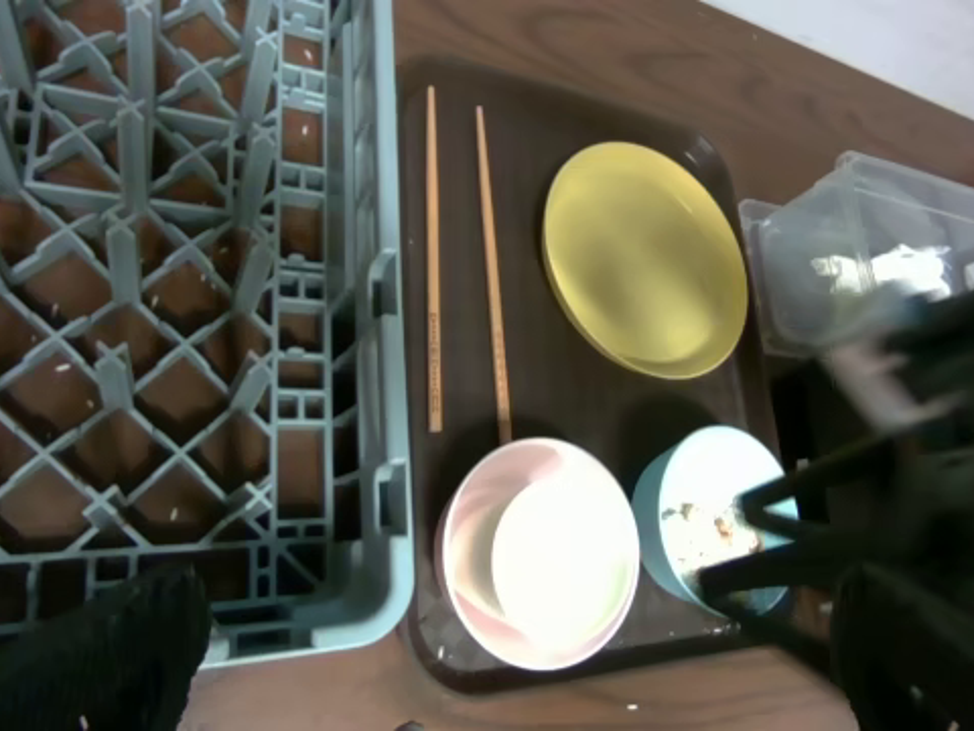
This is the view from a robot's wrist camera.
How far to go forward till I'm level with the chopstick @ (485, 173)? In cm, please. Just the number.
39.4
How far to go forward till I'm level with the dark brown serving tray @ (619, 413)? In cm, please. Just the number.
32.5
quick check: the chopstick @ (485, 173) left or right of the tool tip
left
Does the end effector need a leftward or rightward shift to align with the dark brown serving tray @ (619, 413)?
right
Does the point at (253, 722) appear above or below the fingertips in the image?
below
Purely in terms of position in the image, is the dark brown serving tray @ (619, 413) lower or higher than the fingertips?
higher
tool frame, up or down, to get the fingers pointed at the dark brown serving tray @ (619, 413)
down
